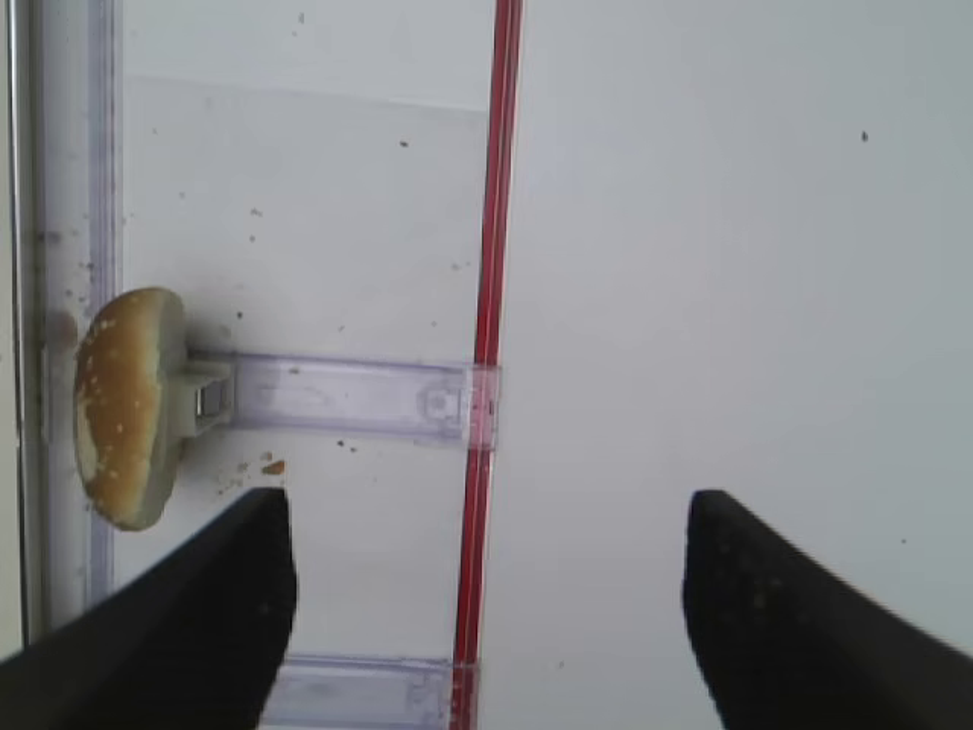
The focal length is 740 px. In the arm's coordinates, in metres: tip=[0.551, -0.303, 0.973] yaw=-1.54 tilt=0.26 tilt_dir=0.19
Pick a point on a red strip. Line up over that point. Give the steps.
Red strip: pixel (502, 178)
Spot straight below the gripper: (506, 358)
Error right in the picture: about -0.003 m
Error up in the picture: about 0.077 m
Picture right, in the arm's axes = (cos(yaw), sin(yaw)) = (cos(-1.54), sin(-1.54)) = (0.031, -1.000)
Picture up, in the arm's axes = (-sin(yaw), cos(yaw)) = (1.000, 0.031)
Move = error right * picture right + error up * picture up = -0.003 * (0.031, -1.000) + 0.077 * (1.000, 0.031) = (0.077, 0.005) m
Target = tip + move = (0.551, -0.303) + (0.077, 0.005) = (0.628, -0.298) m
Length of the move = sqrt(0.077^2 + 0.005^2) = 0.077 m
Lined up already (within 0.02 m)? 0.077 >= 0.02, so no
